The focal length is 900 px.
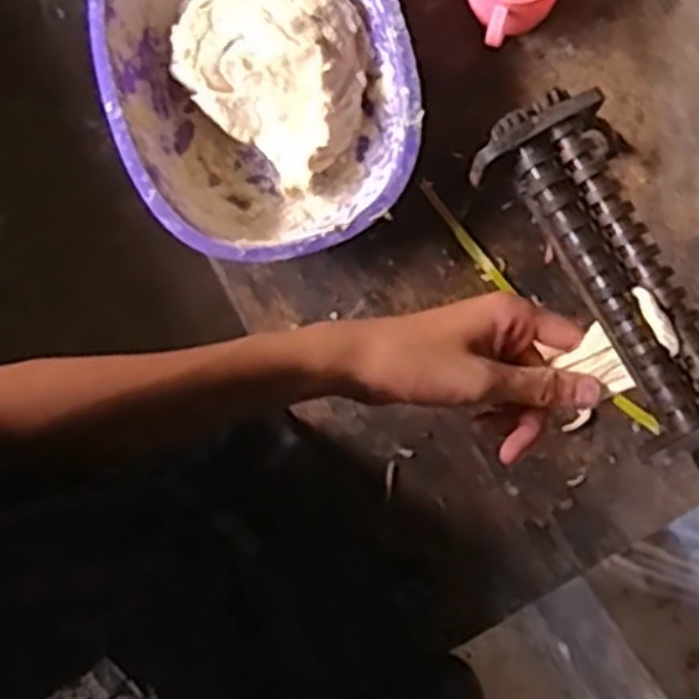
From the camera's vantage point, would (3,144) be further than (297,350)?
Yes

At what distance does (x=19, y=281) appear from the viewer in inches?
61.94

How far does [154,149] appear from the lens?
26.24 inches

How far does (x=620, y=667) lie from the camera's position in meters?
1.25

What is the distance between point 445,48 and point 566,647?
2.907 ft

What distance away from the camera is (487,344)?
468mm

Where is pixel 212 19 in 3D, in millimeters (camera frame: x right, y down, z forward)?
(-103, -249, 671)

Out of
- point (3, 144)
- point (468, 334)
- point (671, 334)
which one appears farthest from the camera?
point (3, 144)

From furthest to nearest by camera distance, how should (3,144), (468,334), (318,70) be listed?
(3,144) → (318,70) → (468,334)

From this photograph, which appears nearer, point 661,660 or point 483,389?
point 483,389

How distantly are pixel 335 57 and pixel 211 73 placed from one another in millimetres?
95

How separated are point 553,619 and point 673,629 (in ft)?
0.98

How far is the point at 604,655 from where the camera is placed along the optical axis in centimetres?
125.8

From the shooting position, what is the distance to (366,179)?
67.9 centimetres

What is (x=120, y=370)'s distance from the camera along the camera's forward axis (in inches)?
18.78

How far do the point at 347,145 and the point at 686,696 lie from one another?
1.13m

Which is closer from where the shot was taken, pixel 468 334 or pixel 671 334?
pixel 671 334

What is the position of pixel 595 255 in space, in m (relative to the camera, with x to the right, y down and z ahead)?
(0.119, -0.046, 0.430)

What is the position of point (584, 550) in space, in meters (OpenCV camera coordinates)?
(0.168, 0.144, 0.650)

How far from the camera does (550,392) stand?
1.512ft

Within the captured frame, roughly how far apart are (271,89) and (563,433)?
33.2 centimetres

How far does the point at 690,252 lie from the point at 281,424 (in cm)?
33.2

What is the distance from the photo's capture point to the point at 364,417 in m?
0.67
